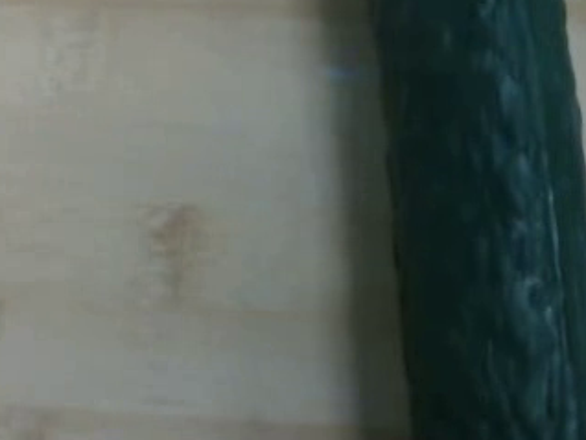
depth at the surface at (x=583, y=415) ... 19.6 cm
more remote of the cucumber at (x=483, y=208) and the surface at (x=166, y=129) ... the surface at (x=166, y=129)
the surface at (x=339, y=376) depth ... 23.4 cm
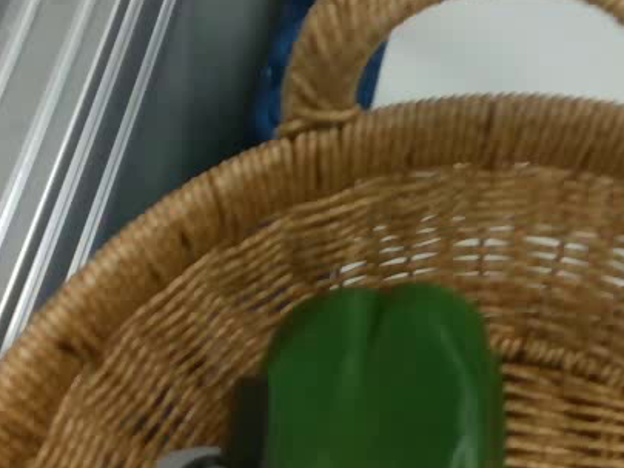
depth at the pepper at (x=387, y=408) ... 21.6 cm
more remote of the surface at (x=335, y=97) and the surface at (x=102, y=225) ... the surface at (x=102, y=225)
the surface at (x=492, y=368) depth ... 23.2 cm
